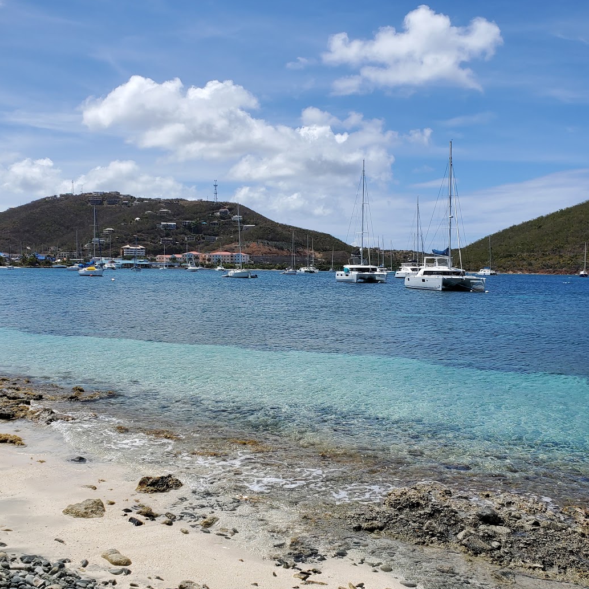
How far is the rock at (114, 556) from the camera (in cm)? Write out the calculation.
Edge pixels: (104, 550), (127, 566)
Real size ≈ 30.1 cm
Size in the image = √((127 − 104)² + (566 − 550)²) = 28 px
Focal length ≈ 540 px
Depth = focal length × real size ÷ size in the image = 540 × 30.1 ÷ 28 = 580.5 cm
